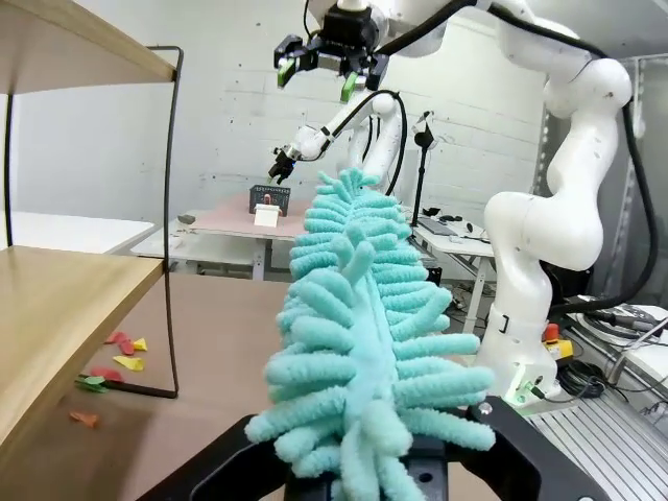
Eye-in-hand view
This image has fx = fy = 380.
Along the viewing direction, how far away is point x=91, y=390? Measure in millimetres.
Roughly 350 millimetres.
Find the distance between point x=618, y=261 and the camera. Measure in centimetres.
Roughly 252.2 centimetres.
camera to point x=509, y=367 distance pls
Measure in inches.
Roughly 25.1 inches.
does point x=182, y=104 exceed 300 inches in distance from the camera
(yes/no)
No.
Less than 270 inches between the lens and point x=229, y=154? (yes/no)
Yes.
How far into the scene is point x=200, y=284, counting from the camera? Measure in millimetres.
Roughly 706 millimetres.
